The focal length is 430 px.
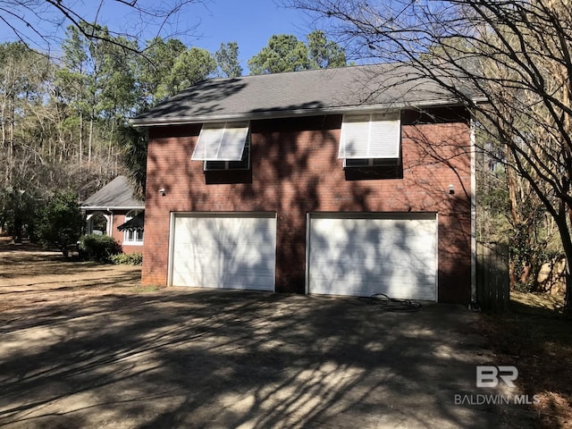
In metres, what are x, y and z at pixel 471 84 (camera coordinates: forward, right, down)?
(10.09, 4.37, -3.07)

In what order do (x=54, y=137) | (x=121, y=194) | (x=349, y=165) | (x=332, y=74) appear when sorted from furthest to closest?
(x=54, y=137) > (x=121, y=194) > (x=332, y=74) > (x=349, y=165)

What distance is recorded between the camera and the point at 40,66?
1090 cm

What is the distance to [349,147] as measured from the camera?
1153 cm

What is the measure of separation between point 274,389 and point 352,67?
12248 millimetres

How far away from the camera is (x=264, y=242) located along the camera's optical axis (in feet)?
42.0

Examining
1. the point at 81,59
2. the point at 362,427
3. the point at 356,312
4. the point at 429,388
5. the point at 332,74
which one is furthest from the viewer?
the point at 81,59

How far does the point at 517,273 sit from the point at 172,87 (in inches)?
1434

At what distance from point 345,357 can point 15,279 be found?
537 inches

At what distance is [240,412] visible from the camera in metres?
4.37

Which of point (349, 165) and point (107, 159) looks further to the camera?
point (107, 159)

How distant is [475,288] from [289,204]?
541 centimetres

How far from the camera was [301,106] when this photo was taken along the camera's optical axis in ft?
40.2

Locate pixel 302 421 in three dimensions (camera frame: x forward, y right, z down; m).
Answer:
(4.19, 0.16, 2.03)

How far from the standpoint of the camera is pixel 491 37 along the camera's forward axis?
30.5ft

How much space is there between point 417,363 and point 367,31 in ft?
16.0

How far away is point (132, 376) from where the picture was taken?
540 cm

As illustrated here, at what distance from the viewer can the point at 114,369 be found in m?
5.68

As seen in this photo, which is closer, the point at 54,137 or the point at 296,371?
the point at 296,371

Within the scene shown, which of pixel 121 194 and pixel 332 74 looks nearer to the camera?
pixel 332 74

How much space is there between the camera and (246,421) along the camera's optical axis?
4.16m

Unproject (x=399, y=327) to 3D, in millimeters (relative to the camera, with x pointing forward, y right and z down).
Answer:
(8414, 2241, 2223)

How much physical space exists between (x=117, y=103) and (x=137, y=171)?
2970cm
